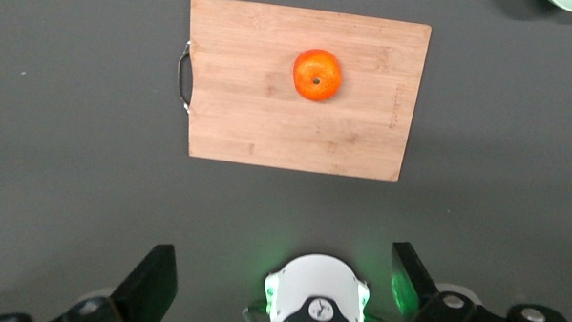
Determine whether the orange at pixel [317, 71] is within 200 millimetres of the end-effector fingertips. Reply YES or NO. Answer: NO
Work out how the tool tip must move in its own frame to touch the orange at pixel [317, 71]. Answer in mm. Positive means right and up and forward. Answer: (21, 106, 317)
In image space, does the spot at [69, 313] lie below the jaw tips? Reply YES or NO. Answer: YES
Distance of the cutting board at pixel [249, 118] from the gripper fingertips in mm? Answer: 403
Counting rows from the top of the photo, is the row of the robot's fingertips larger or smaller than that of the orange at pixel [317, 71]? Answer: larger
